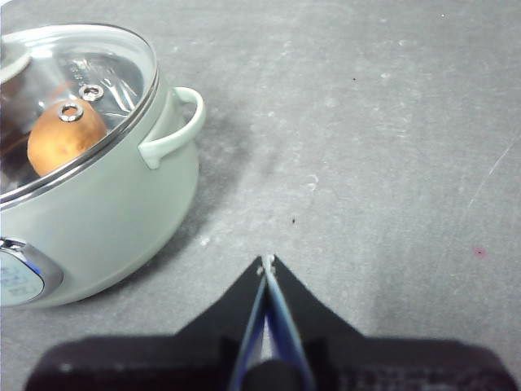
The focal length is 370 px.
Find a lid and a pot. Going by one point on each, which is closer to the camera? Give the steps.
Lid: pixel (78, 81), depth ≈ 36.6 cm
Pot: pixel (84, 221), depth ≈ 24.9 cm
Depths: 24.9 < 36.6
Closer: pot
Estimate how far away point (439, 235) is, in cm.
32.0
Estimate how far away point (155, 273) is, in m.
0.33
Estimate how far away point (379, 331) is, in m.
0.28
